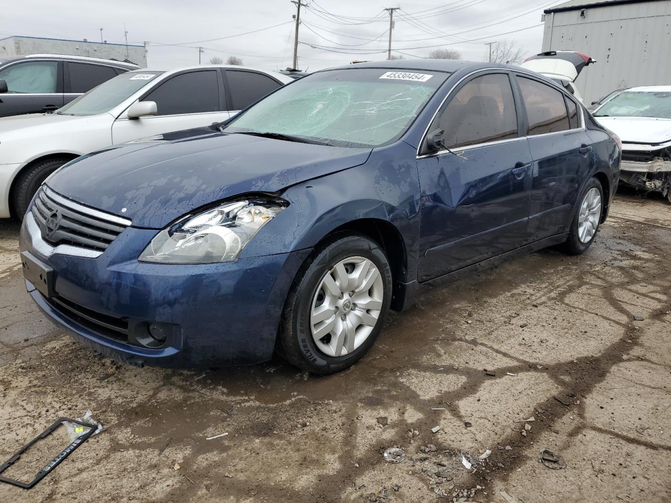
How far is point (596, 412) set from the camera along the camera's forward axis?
100 inches

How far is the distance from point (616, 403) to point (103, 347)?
2.45m

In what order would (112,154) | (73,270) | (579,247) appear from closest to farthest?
(73,270) → (112,154) → (579,247)

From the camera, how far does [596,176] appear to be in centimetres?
475

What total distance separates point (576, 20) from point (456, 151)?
1532cm

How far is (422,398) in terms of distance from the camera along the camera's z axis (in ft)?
8.57

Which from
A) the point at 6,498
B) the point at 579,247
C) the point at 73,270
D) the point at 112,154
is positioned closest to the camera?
the point at 6,498

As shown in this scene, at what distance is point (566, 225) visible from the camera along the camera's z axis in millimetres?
4453

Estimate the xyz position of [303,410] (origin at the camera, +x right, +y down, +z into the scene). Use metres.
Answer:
(-0.15, 0.74, 2.49)

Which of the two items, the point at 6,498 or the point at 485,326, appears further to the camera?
the point at 485,326

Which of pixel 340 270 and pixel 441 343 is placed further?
pixel 441 343

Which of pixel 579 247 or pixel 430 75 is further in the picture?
pixel 579 247

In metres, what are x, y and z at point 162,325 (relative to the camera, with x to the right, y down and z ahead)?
(-0.74, 0.32, 2.28)

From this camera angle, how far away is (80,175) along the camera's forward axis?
109 inches

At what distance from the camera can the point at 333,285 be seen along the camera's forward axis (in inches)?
103

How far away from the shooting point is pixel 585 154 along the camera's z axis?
4.39 meters

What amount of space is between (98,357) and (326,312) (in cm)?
131

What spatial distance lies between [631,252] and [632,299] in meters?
1.44

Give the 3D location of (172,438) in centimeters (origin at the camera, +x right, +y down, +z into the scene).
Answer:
(-69, 80, 227)

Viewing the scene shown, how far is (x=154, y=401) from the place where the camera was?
2535mm

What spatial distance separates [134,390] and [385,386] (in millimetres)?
1240

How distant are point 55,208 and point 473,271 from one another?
2.50 metres

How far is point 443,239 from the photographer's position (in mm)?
3162
